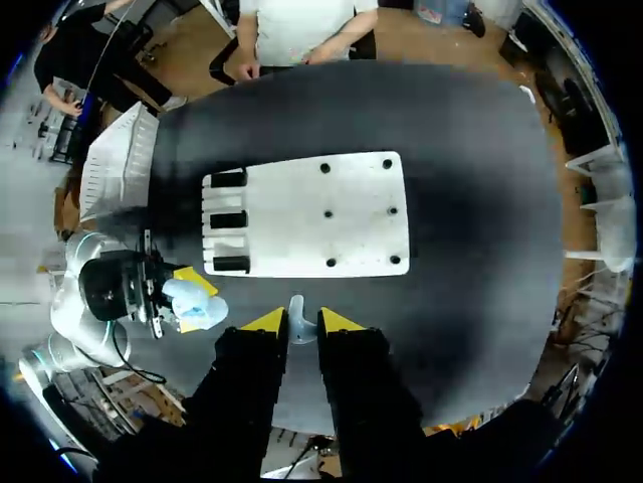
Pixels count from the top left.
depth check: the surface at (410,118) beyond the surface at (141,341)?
no
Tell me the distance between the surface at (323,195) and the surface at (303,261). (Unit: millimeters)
87 millimeters
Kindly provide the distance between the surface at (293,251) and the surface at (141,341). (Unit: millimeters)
496 millimeters
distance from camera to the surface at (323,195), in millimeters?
268 millimeters
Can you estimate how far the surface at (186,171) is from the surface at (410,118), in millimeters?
379 millimeters
